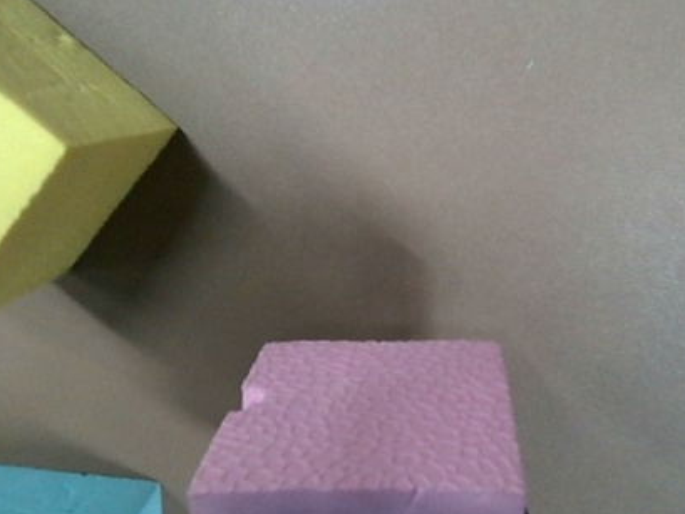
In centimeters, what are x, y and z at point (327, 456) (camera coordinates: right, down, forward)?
(-0.3, 3.7, 12.1)

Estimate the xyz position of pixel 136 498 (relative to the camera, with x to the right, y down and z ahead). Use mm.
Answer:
(-67, 80, 218)

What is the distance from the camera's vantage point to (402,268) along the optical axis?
0.637 ft

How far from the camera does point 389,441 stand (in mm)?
124

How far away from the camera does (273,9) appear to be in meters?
0.18

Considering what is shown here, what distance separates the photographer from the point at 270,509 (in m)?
0.12

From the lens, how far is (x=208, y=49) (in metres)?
0.19

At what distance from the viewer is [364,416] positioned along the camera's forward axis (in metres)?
0.13

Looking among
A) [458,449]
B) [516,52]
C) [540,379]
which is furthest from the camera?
[540,379]

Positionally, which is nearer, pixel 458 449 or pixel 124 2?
pixel 458 449

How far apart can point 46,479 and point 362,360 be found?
0.14 meters

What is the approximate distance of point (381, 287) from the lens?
0.645ft

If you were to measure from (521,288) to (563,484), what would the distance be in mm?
71

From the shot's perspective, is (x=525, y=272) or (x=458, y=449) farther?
(x=525, y=272)

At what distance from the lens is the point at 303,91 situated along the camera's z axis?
0.18 m

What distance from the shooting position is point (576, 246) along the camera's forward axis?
0.607ft

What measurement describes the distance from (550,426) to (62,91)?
0.543 ft

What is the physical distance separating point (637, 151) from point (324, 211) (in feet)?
0.30

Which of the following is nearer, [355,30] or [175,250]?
[355,30]

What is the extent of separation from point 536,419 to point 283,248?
0.10 m

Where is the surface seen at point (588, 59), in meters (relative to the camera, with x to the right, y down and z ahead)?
(0.067, -0.054, 0.171)

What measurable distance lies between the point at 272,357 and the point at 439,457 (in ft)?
0.18

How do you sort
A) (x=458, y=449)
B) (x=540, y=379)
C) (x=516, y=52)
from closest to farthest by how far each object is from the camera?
(x=458, y=449) < (x=516, y=52) < (x=540, y=379)
